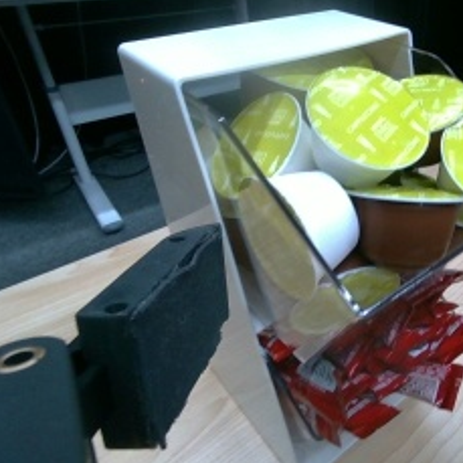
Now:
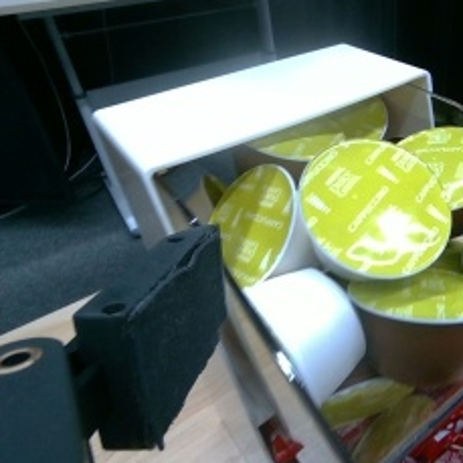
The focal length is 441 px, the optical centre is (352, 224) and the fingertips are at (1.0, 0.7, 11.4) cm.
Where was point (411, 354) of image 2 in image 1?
[398, 234]
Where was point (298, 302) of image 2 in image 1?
[306, 191]
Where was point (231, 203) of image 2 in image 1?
[241, 127]
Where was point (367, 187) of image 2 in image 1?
[361, 102]
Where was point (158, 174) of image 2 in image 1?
[186, 85]
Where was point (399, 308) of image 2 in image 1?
[387, 195]
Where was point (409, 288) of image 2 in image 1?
[394, 187]
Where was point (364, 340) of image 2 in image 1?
[358, 227]
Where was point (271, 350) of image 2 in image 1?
[292, 221]
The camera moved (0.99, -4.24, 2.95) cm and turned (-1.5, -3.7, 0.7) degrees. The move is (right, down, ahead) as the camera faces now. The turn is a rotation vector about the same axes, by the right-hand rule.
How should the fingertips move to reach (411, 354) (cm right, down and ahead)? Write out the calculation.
Same point in image 1: (398, 234)
Lens distortion: small
Corrected for the turn = (398, 234) rotated by (1.5, 3.7, -0.7) degrees = (427, 222)
Shift in y = 222 − 354 = -132 px
Pixels from centre = 222 − 224 = -2 px
Depth = (focal length × move down − pixels from centre × move ahead) ÷ shift = (441 × (-4.24) − (-2) × 2.95) ÷ (-132) = (-1869.84 − (-5.9)) ÷ (-132) = -1863.94 ÷ (-132) = 14.1 cm
Right of the camera = (x − centre x) × depth ÷ focal length = (411 − 352) × 14.1 ÷ 441 = 1.9 cm
Down from the camera = (y − centre y) × depth ÷ focal length = (354 − 224) × 14.1 ÷ 441 = 4.2 cm
From the fingertips = (right, down, depth) − fingertips = (1.9, 4.2, 14.1) − (1.0, 0.7, 11.4) = (0.9, 3.5, 2.7) cm
Would the fingertips close on that exact spot? no
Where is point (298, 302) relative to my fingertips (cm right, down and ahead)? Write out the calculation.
Same point in image 1: (306, 191)
Lens distortion: small
Corrected for the turn = (306, 191) rotated by (1.5, 3.7, -0.7) degrees = (334, 180)
Shift in y = 180 − 302 = -122 px
Pixels from centre = 180 − 224 = -44 px
Depth = (focal length × move down − pixels from centre × move ahead) ÷ shift = (441 × (-4.24) − (-44) × 2.95) ÷ (-122) = (-1869.84 − (-129.8)) ÷ (-122) = -1740.04 ÷ (-122) = 14.3 cm
Right of the camera = (x − centre x) × depth ÷ focal length = (298 − 352) × 14.3 ÷ 441 = -1.8 cm
Down from the camera = (y − centre y) × depth ÷ focal length = (302 − 224) × 14.3 ÷ 441 = 2.5 cm
From the fingertips = (right, down, depth) − fingertips = (-1.8, 2.5, 14.3) − (1.0, 0.7, 11.4) = (-2.8, 1.8, 2.9) cm
Would the fingertips close on that exact spot? no
